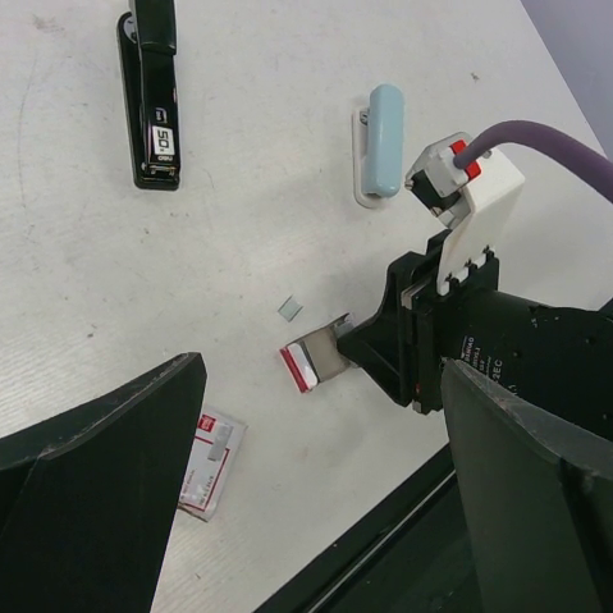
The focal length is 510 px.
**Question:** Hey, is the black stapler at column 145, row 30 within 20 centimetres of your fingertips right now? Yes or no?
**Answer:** no

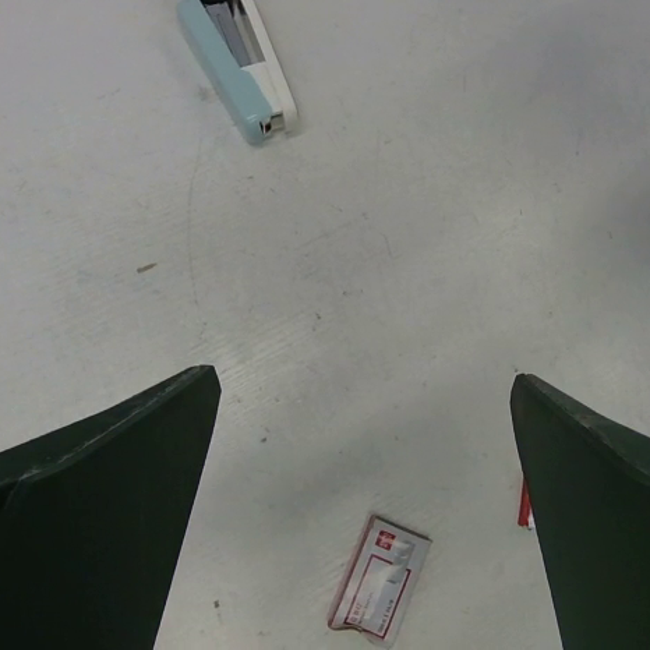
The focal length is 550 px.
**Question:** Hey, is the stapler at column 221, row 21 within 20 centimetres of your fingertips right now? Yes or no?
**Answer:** no

